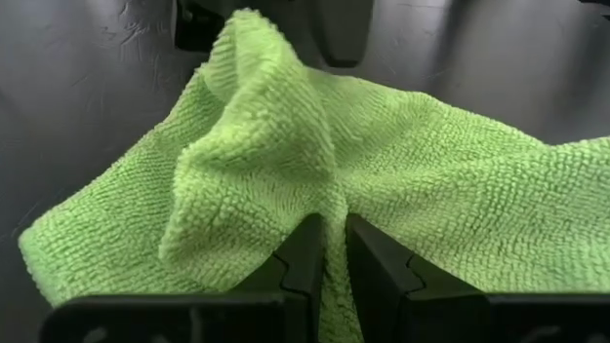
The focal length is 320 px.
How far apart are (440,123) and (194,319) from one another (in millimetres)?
142

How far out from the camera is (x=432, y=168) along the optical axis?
0.441 feet

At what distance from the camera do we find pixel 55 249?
10.8 centimetres

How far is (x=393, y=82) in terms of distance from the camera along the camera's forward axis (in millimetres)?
185

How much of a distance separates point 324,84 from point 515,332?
0.418 ft

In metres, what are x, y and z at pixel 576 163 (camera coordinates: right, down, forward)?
(0.106, -0.003, 0.123)

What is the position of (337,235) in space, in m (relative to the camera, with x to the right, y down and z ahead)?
(0.011, 0.023, 0.112)

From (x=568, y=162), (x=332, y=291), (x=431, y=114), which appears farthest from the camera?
(x=431, y=114)

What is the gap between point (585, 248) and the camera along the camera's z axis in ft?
0.393

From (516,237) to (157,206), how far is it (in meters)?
0.143

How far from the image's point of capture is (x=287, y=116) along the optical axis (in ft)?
0.390

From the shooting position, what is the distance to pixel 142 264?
11.3cm

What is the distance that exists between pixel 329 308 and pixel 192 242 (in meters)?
0.052

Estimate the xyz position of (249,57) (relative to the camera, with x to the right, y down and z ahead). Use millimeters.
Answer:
(-22, -45, 125)

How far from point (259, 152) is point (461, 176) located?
81 millimetres

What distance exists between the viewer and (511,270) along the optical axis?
119 millimetres

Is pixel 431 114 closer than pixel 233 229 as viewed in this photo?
No

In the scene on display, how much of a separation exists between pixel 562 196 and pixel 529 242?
23mm

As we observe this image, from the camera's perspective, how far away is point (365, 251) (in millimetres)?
80

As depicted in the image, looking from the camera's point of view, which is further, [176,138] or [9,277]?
[176,138]

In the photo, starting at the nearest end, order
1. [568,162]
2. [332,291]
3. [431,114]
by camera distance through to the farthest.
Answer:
1. [332,291]
2. [568,162]
3. [431,114]

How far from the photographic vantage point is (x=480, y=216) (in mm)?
123

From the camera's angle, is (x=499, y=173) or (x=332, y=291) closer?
(x=332, y=291)
